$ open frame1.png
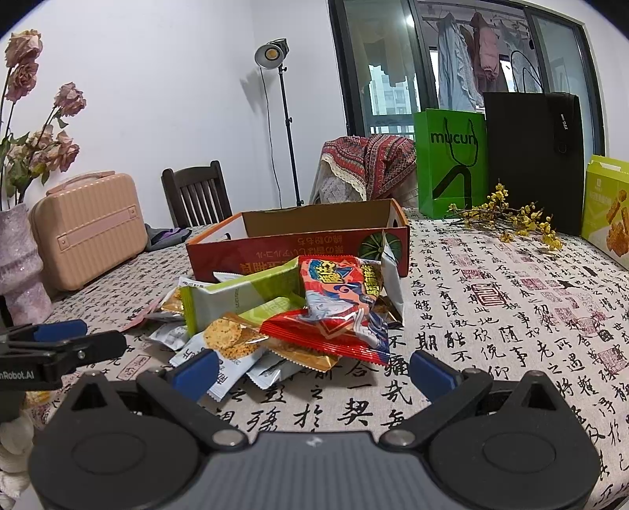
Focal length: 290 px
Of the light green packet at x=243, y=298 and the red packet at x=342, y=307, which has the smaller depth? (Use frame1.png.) red packet
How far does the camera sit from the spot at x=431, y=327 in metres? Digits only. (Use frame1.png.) 0.28
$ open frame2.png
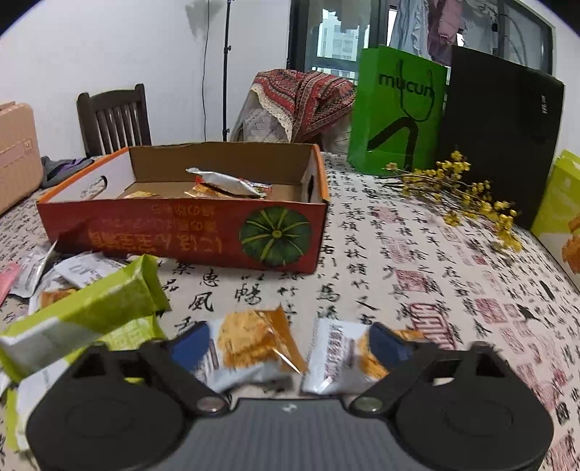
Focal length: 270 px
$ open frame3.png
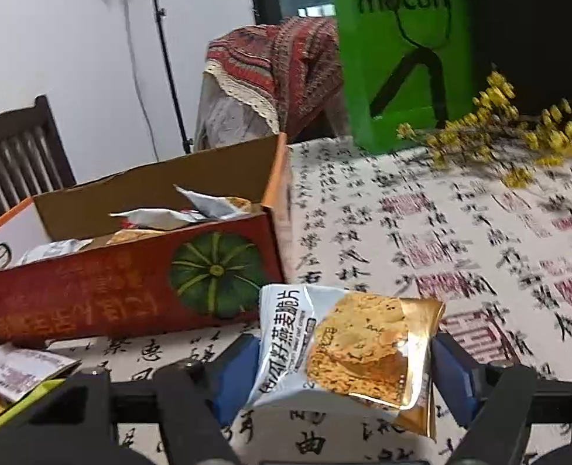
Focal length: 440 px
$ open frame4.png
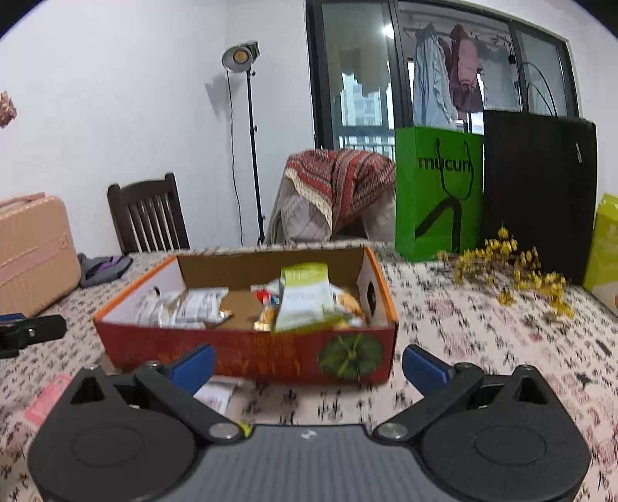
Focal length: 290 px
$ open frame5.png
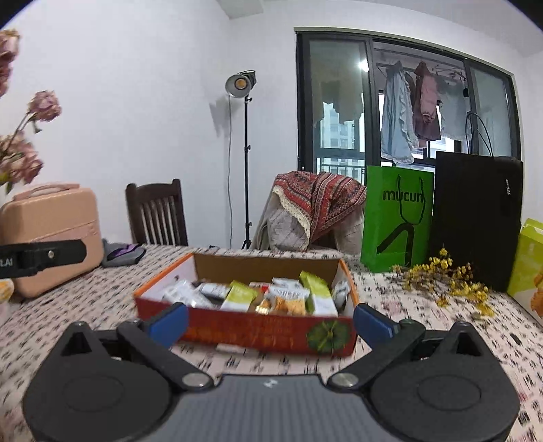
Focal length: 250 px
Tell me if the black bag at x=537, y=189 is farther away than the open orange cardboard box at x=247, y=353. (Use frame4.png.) yep
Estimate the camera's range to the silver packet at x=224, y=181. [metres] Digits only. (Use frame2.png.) 0.26
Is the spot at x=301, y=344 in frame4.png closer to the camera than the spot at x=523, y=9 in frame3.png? yep
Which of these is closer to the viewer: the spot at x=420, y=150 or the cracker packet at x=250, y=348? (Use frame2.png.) cracker packet at x=250, y=348
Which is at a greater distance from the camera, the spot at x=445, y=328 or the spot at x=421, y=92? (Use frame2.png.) spot at x=421, y=92
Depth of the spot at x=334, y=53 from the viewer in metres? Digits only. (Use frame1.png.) 1.63
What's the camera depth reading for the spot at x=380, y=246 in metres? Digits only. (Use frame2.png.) 0.29
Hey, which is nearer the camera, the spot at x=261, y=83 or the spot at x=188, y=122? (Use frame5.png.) spot at x=188, y=122
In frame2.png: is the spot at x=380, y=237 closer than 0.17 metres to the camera nope
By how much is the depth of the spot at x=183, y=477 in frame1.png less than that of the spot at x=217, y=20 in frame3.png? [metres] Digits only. 1.70
